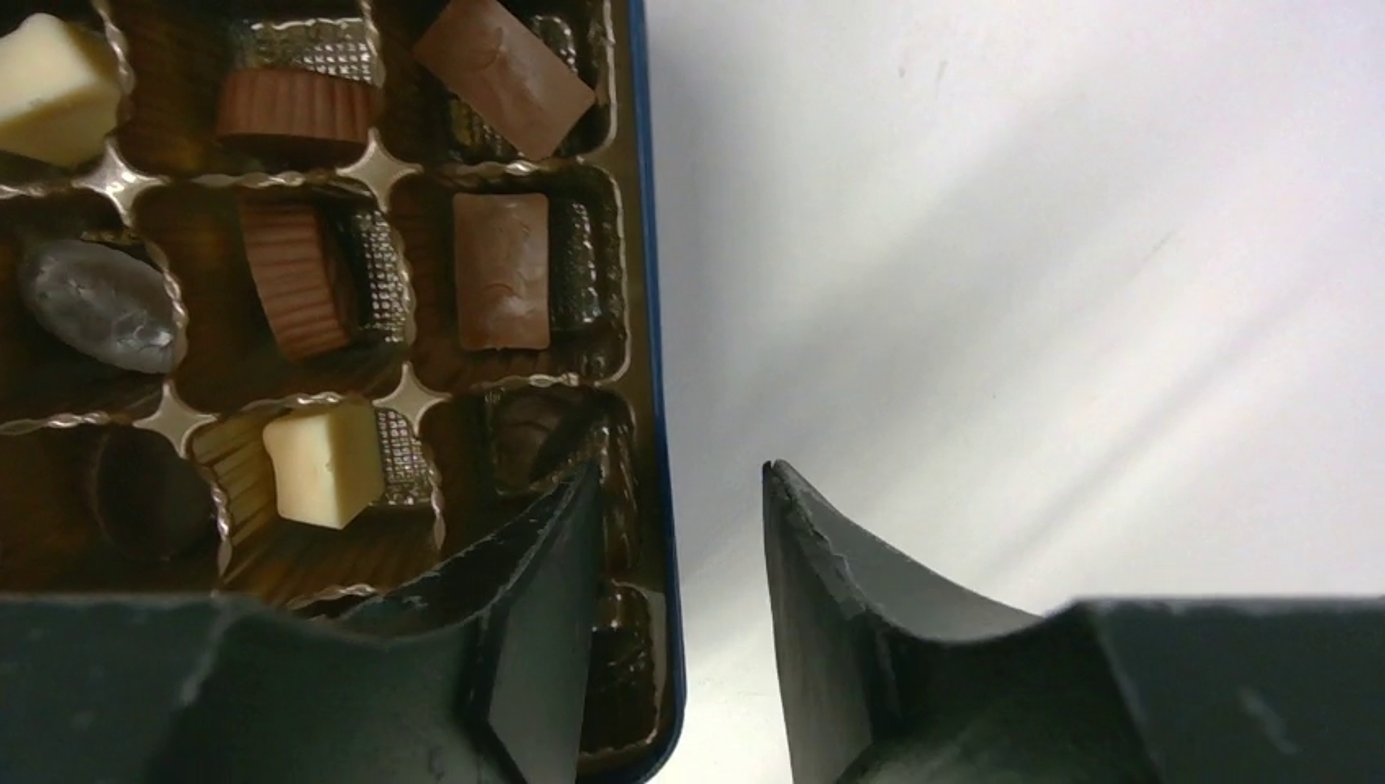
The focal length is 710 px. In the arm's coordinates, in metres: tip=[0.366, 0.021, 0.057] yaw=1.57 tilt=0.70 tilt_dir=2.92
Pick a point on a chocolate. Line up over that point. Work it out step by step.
Chocolate: pixel (487, 57)
Going straight down, the gripper lands at: (650, 419)
Error right in the image: about -0.037 m
Error up in the image: about 0.084 m
Image right, in the arm's axes = (cos(yaw), sin(yaw)) = (cos(1.57), sin(1.57)) = (0.001, 1.000)
Image up, in the arm's axes = (-sin(yaw), cos(yaw)) = (-1.000, 0.001)
Move = error right * image right + error up * image up = -0.037 * (0.001, 1.000) + 0.084 * (-1.000, 0.001) = (-0.084, -0.037) m
Goal = tip + move = (0.366, 0.021) + (-0.084, -0.037) = (0.282, -0.016) m
Length of the move = sqrt((-0.084)^2 + (-0.037)^2) = 0.092 m
Lined up to begin with (within 0.02 m)? 0.092 >= 0.02, so no
